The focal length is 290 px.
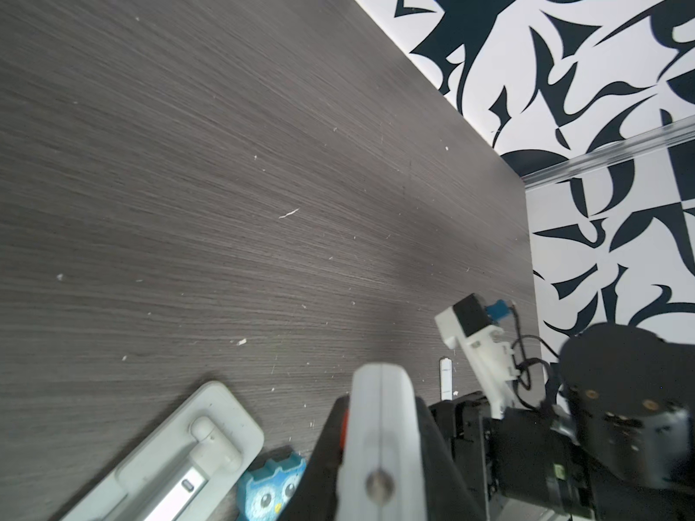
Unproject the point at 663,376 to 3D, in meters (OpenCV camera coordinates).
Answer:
(0.153, 0.053, 0.127)

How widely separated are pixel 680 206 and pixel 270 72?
0.837m

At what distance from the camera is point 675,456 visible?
125 millimetres

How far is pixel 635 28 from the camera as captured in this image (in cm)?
41.7

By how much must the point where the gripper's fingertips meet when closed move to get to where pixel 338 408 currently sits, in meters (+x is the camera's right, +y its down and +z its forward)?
(-0.011, -0.007, -0.008)

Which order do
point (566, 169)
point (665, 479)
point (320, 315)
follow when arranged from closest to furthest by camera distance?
point (665, 479) < point (320, 315) < point (566, 169)

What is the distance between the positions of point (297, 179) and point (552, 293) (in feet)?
2.415

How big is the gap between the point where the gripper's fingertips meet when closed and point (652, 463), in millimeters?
149

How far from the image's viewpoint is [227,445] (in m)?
0.212

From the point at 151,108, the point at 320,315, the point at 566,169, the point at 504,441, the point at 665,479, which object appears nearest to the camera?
the point at 665,479

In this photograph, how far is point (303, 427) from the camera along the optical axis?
273 mm

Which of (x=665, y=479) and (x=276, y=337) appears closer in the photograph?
(x=665, y=479)

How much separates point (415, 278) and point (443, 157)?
23.3 cm

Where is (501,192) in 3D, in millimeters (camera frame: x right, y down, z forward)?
(364, -150, 647)

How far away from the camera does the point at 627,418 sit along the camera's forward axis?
0.124 m

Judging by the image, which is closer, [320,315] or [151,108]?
[151,108]

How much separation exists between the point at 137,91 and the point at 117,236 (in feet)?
0.342

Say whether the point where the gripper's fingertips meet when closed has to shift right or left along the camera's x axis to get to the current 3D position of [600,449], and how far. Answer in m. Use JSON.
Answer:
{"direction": "right", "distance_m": 0.126}

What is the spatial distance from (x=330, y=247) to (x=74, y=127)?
0.207 metres

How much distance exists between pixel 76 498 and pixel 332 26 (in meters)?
0.467

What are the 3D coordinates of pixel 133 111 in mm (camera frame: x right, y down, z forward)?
(-155, -103, 227)

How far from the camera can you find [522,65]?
501 millimetres

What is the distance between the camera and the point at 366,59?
0.405 meters

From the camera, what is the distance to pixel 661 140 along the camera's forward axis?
581mm

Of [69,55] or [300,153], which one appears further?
[300,153]

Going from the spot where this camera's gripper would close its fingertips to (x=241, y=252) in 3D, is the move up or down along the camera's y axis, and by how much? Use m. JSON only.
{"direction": "up", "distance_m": 0.054}

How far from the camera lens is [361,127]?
1.240 ft
